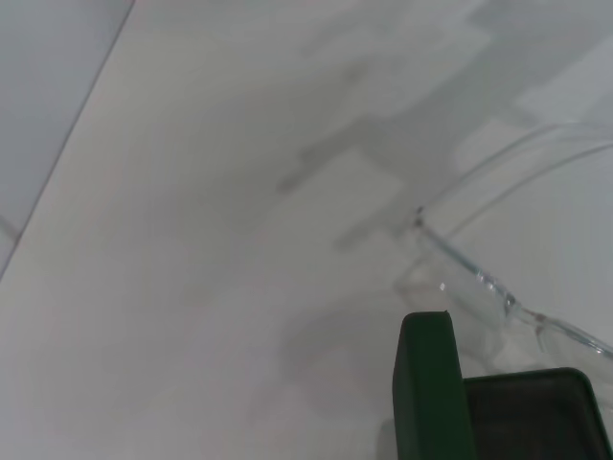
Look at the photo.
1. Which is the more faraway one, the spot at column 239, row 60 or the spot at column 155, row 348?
the spot at column 239, row 60
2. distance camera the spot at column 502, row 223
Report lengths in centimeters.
31.7 cm
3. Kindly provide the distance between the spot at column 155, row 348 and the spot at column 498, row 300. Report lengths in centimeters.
19.3 cm
